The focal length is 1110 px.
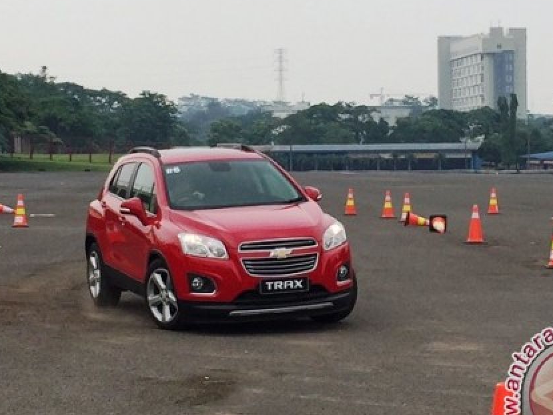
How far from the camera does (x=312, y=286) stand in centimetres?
985

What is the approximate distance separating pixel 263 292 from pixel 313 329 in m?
0.73

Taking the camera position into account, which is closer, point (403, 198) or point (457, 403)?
point (457, 403)

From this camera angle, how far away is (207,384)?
769 centimetres

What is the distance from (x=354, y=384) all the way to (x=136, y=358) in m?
1.96

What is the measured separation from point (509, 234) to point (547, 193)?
21.8 metres

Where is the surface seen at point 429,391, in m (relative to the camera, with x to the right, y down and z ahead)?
(1.03, 1.23, 7.43)

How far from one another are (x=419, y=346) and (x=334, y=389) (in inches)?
72.3

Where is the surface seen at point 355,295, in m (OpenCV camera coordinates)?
(0.74, 0.82, 10.28)

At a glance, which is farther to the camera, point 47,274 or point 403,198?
point 403,198

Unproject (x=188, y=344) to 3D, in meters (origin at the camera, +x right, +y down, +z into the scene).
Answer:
(-0.75, 1.16, 9.37)

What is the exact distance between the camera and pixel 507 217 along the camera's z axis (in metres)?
27.4

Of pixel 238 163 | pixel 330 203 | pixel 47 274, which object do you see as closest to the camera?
pixel 238 163

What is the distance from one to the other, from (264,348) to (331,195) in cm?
3153

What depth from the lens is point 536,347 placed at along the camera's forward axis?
5.05 meters

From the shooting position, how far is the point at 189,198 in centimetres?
1076

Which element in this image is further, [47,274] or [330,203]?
[330,203]

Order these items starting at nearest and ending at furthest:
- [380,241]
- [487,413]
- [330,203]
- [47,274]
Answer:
[487,413] → [47,274] → [380,241] → [330,203]

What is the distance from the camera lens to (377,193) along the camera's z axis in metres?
44.0

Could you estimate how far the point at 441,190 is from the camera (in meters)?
47.4

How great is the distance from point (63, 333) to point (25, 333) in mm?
338

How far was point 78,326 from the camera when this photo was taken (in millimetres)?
10397

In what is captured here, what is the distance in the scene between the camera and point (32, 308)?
457 inches
